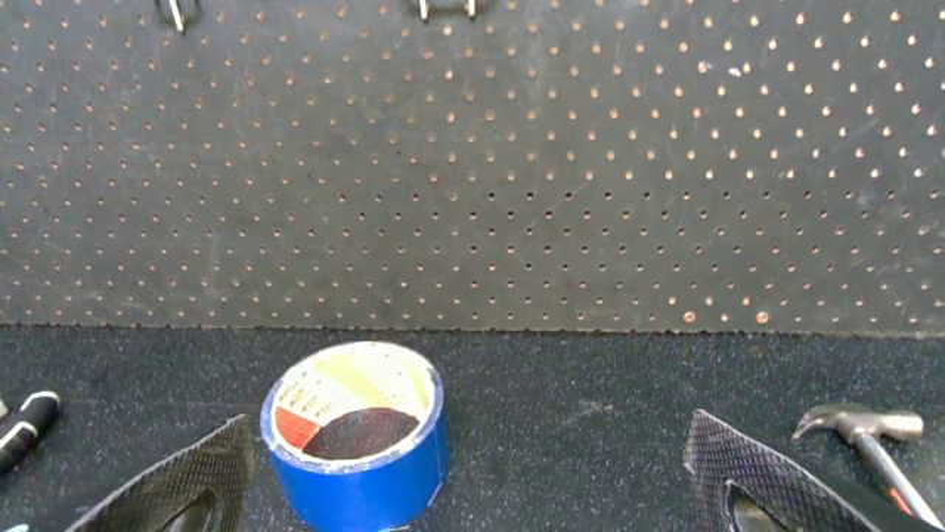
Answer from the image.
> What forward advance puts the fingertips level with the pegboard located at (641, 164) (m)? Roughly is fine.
0.24 m
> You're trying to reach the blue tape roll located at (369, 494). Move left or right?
Left
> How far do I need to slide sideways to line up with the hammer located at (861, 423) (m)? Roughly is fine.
0.21 m to the right
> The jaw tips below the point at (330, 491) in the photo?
No
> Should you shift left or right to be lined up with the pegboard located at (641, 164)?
Right
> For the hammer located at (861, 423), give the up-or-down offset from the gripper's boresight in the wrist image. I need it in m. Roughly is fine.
0.12 m down
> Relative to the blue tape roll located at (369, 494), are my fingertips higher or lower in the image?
Higher
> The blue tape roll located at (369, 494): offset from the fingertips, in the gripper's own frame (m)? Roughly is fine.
0.05 m to the left; 0.12 m down; 0.07 m forward
